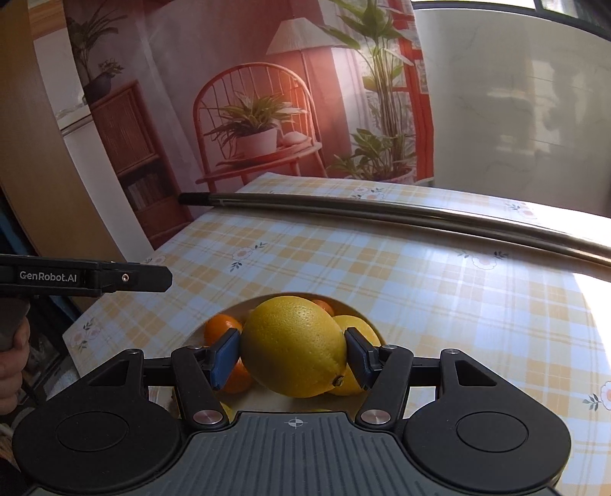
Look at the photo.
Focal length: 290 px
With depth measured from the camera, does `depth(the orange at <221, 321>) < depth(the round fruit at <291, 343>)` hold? No
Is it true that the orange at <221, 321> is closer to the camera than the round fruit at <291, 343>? No
